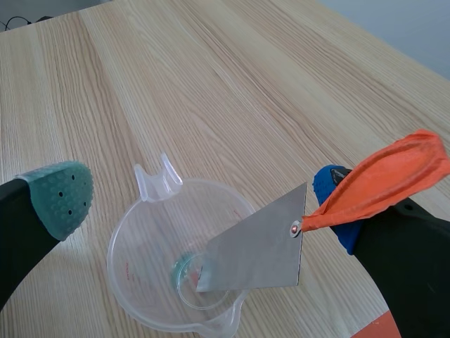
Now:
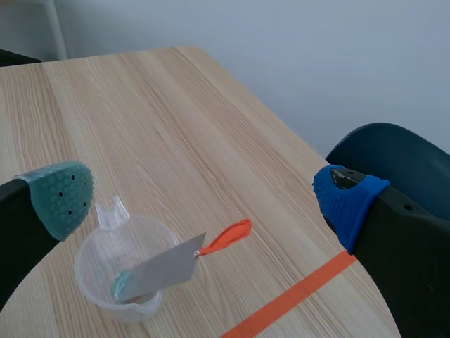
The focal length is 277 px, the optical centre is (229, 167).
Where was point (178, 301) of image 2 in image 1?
[262, 296]
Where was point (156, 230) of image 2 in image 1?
[223, 199]
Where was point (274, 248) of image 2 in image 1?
hidden
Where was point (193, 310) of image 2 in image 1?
[283, 310]
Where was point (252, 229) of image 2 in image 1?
hidden
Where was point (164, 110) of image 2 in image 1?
[220, 45]
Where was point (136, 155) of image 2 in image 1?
[190, 102]
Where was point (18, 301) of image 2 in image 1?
[64, 288]
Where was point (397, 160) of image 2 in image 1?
out of view
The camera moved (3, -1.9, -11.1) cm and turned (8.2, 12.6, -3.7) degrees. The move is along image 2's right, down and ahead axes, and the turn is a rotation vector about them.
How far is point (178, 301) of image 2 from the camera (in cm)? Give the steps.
Same point in image 1: (262, 296)
Lens distortion: small
Corrected for the turn = (262, 296) rotated by (-8.2, -12.6, 3.7) degrees = (190, 348)
Shift in y = 348 - 301 = 47 px
Pixels from centre = 348 - 167 = 181 px
Depth = (focal length * move down - pixels from centre * move ahead) / shift = (277 * (-1.9) - 181 * (-11.1)) / 47 = (-526.3 - (-2009.1)) / 47 = 1482.8 / 47 = 31.5 cm
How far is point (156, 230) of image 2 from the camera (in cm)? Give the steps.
Same point in image 1: (223, 199)
Lens distortion: small
Corrected for the turn = (223, 199) rotated by (-8.2, -12.6, 3.7) degrees = (156, 239)
Shift in y = 239 - 230 = 9 px, too small to triangulate
Estimated depth ~ 29.2 cm
